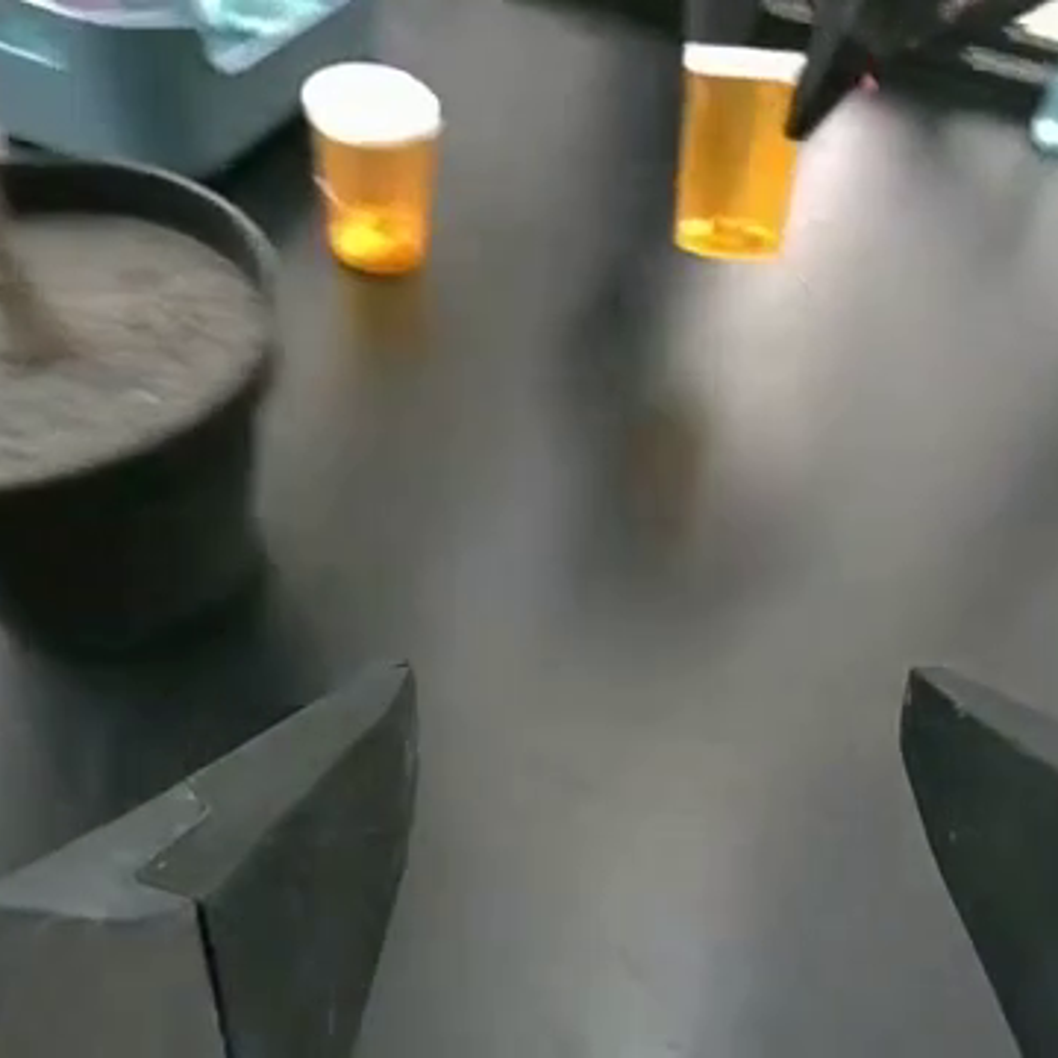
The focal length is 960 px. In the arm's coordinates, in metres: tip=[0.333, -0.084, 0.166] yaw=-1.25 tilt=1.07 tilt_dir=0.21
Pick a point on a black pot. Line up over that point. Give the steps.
Black pot: at (98, 548)
Where the gripper would land: (503, 1045)
Offset right in the picture ≈ -0.109 m
Offset up in the picture ≈ 0.089 m
Picture right, in the arm's axes = (cos(yaw), sin(yaw)) = (cos(-1.25), sin(-1.25)) = (0.315, -0.949)
Picture up, in the arm's axes = (-sin(yaw), cos(yaw)) = (0.949, 0.315)
Move = offset right × picture right + offset up × picture up = -0.109 × (0.315, -0.949) + 0.089 × (0.949, 0.315) = (0.050, 0.131) m
Goal = tip + move = (0.333, -0.084) + (0.050, 0.131) = (0.383, 0.047) m
Distance to move = √(0.050² + 0.131²) = 0.140 m
Lined up before moving (within 0.02 m)? 0.140 ≥ 0.02, so no
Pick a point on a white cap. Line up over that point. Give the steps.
White cap: at (374, 107)
Where the gripper would land: (503, 1045)
Offset right in the picture ≈ -0.072 m
Offset up in the picture ≈ 0.296 m
Picture right, in the arm's axes = (cos(yaw), sin(yaw)) = (cos(-1.25), sin(-1.25)) = (0.315, -0.949)
Picture up, in the arm's axes = (-sin(yaw), cos(yaw)) = (0.949, 0.315)
Move = offset right × picture right + offset up × picture up = -0.072 × (0.315, -0.949) + 0.296 × (0.949, 0.315) = (0.258, 0.162) m
Goal = tip + move = (0.333, -0.084) + (0.258, 0.162) = (0.591, 0.078) m
Distance to move = √(0.258² + 0.162²) = 0.305 m
Lined up before moving (within 0.02 m)? 0.305 ≥ 0.02, so no
